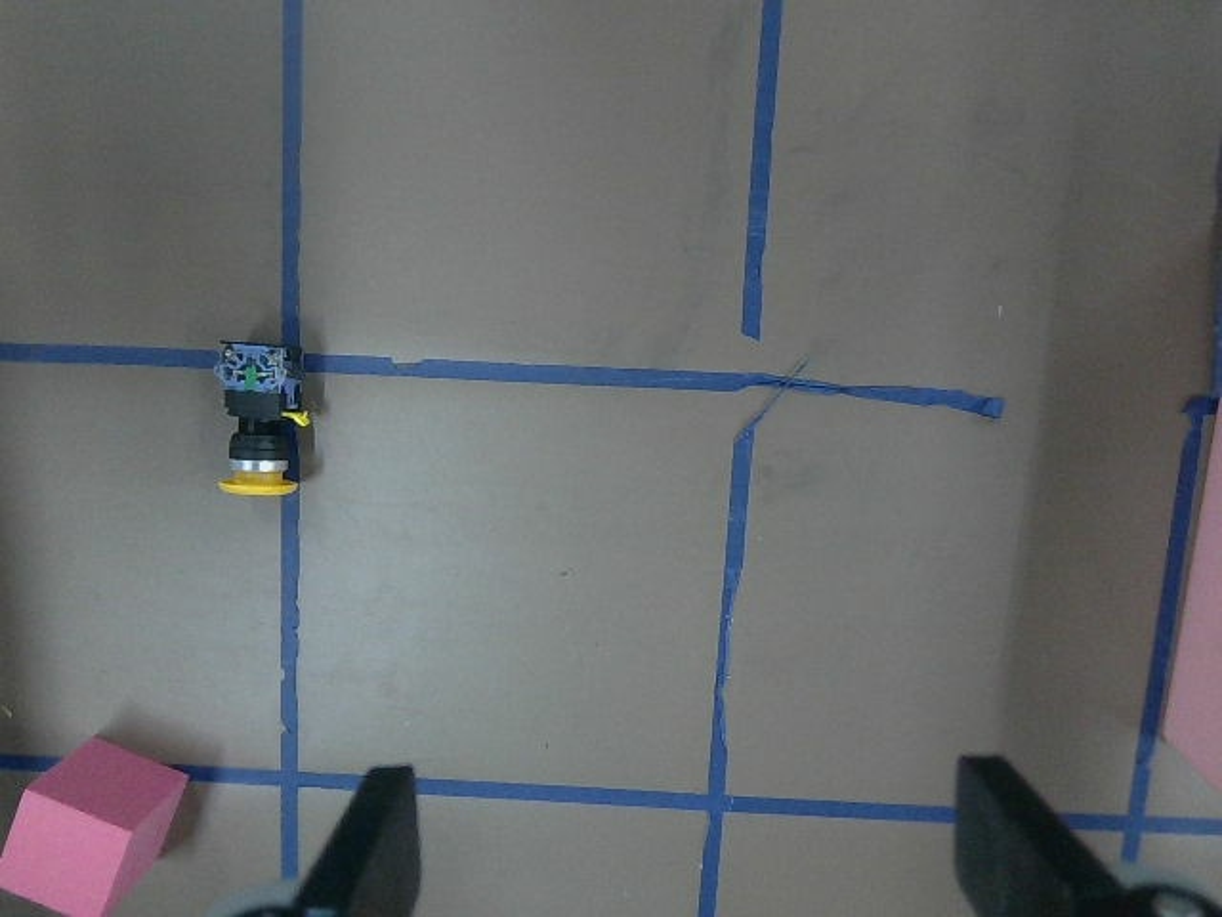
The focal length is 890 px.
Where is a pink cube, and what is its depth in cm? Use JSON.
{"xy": [90, 822], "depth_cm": 44.7}
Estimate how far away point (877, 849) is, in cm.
50.6
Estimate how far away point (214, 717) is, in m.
0.501
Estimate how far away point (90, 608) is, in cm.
49.4
